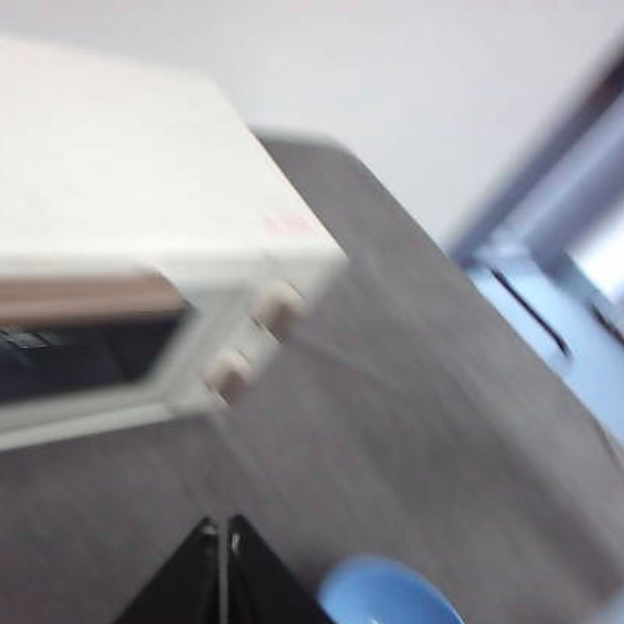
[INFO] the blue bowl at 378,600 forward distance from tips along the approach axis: 314 mm
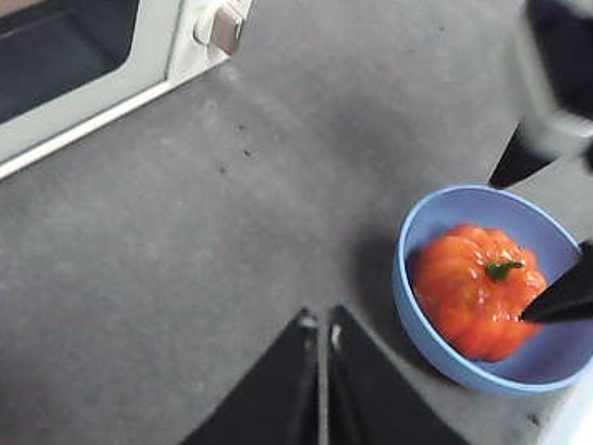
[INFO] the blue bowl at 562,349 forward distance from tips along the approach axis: 278 mm
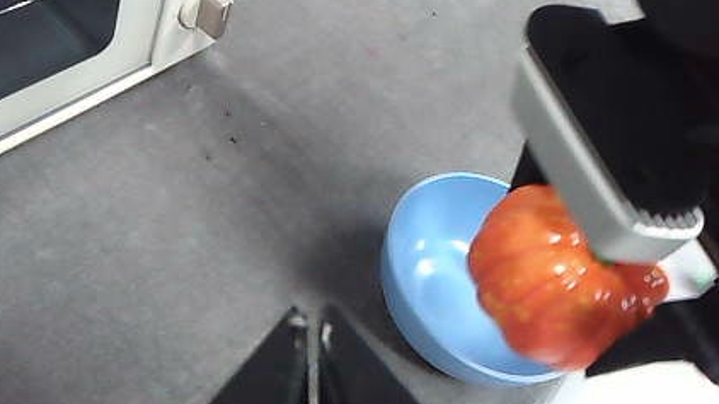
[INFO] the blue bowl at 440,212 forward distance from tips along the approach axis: 343 mm
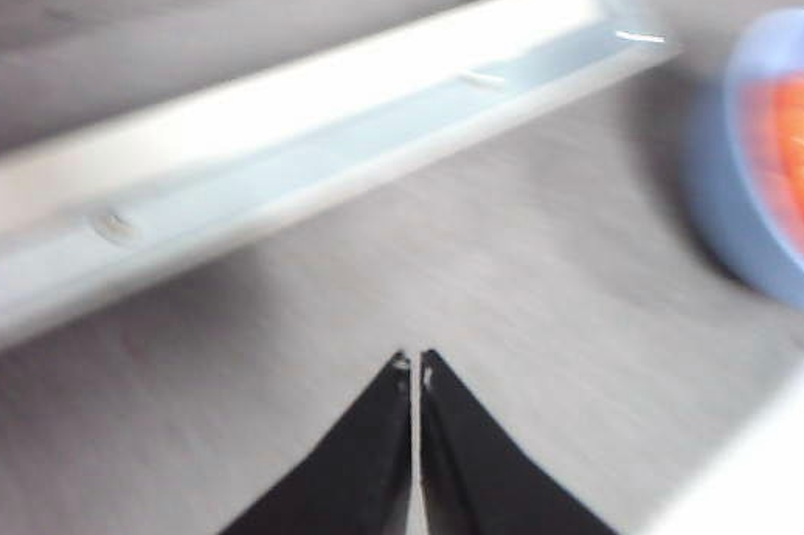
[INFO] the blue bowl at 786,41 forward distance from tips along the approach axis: 208 mm
